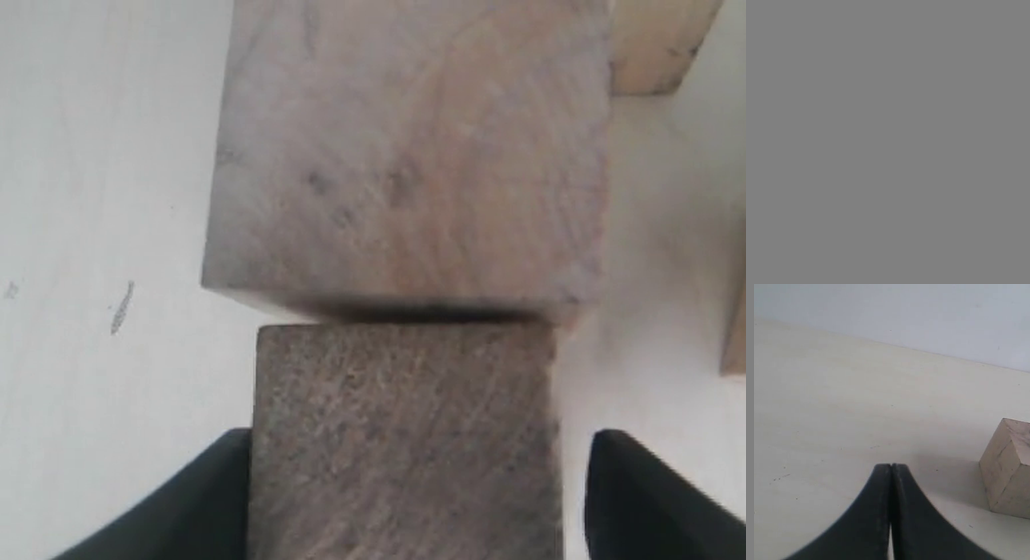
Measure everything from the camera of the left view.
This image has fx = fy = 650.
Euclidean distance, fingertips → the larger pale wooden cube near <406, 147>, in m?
about 0.059m

